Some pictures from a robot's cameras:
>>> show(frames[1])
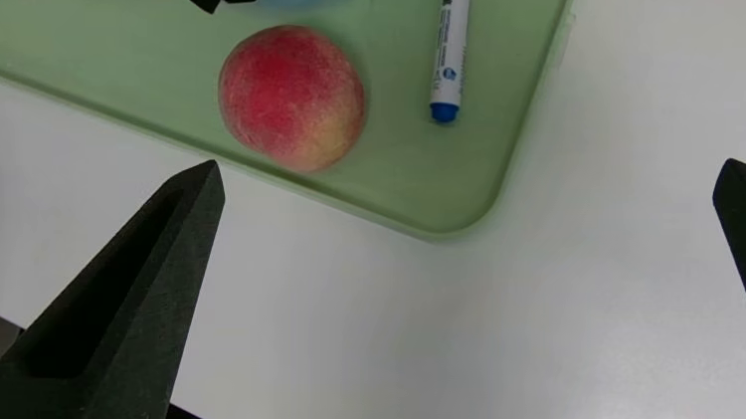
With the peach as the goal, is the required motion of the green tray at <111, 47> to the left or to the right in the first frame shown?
right
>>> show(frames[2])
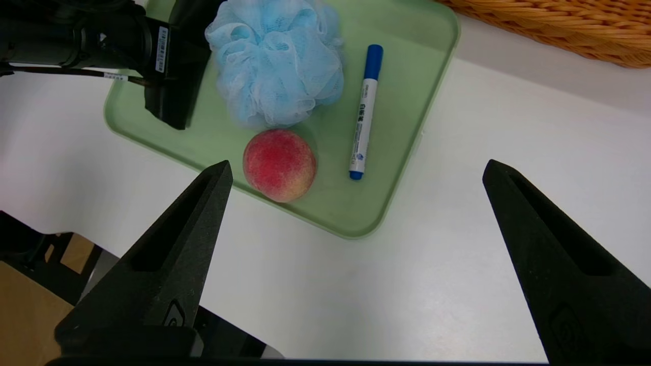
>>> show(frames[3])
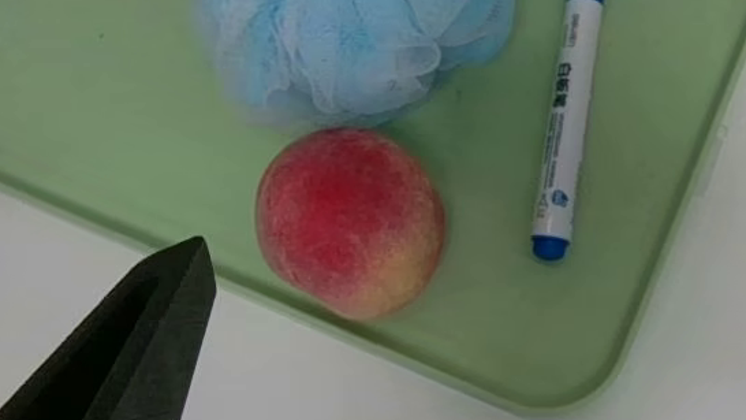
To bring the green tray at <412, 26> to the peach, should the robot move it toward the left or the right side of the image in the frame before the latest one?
left
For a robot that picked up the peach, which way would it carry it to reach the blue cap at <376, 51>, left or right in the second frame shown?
right
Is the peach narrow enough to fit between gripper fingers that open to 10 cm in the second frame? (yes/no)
yes
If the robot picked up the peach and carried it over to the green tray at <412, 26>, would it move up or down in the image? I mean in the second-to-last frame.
up
